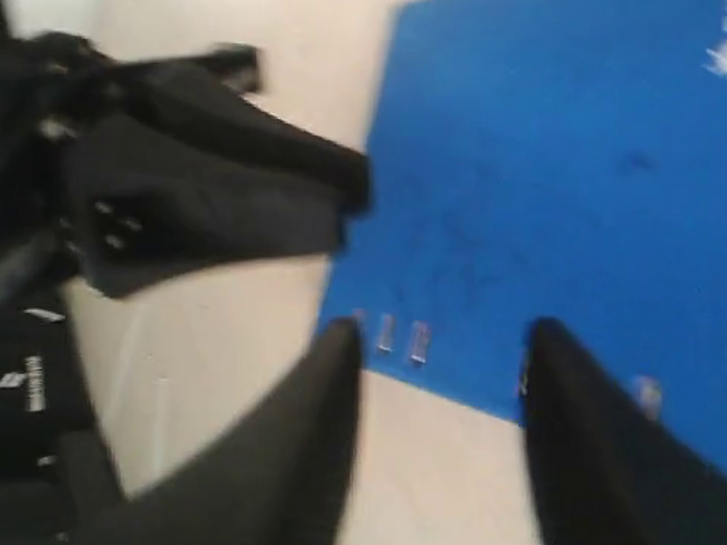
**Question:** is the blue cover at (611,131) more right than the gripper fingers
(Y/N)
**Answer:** Y.

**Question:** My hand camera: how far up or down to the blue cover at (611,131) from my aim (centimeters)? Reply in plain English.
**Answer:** Jog 1.0 cm up.

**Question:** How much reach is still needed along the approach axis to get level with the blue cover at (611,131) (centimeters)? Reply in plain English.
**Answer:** 10.1 cm from the fingertips.

